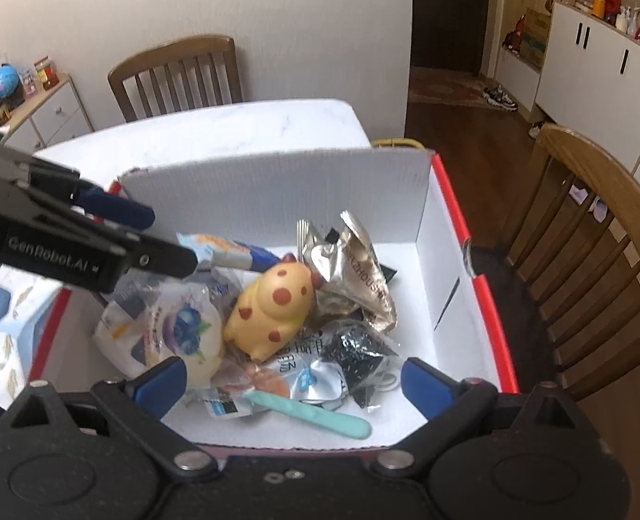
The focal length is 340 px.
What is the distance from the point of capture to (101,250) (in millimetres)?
116

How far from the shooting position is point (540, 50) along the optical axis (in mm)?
1651

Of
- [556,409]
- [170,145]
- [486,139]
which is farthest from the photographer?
[486,139]

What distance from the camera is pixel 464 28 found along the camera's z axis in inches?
85.87

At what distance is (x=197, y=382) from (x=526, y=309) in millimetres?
685

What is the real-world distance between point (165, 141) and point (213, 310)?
1.340 ft

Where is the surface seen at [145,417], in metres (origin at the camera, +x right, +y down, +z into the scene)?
(-0.039, 0.035, 0.064)

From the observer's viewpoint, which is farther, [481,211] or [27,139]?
[481,211]

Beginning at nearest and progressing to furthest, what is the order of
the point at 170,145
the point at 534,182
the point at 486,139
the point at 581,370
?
the point at 170,145, the point at 534,182, the point at 581,370, the point at 486,139

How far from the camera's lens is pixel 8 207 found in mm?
88

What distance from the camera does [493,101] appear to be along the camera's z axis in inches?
84.29

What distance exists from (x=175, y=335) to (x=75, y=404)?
0.14m

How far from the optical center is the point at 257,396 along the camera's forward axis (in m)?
0.22

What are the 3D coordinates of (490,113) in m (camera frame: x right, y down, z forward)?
(1.242, -1.067, 2.111)

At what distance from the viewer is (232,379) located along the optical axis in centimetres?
22.4

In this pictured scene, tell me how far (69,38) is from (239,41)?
2.223 ft

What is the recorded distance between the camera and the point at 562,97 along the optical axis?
1.58 m

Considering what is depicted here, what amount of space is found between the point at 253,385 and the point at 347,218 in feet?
0.45

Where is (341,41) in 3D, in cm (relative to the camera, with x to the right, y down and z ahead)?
(8.7, -75.7, 102.0)

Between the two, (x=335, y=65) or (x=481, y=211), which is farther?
(x=481, y=211)

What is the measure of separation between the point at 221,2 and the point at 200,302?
3.677 feet

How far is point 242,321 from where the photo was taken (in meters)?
0.23

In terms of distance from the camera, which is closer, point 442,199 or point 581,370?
point 442,199
